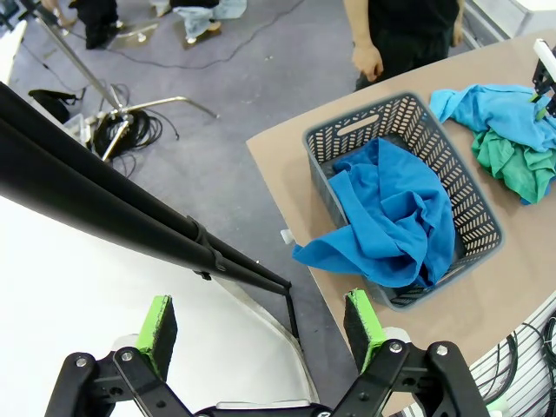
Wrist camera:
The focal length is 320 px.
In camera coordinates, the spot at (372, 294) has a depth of 49 centimeters.
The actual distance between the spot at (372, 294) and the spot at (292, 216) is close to 19 centimeters.
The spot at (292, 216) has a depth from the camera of 56 centimeters.
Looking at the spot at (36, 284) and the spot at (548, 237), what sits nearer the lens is the spot at (36, 284).
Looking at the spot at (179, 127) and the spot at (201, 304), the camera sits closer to the spot at (201, 304).
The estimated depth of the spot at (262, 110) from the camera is 168 centimeters.
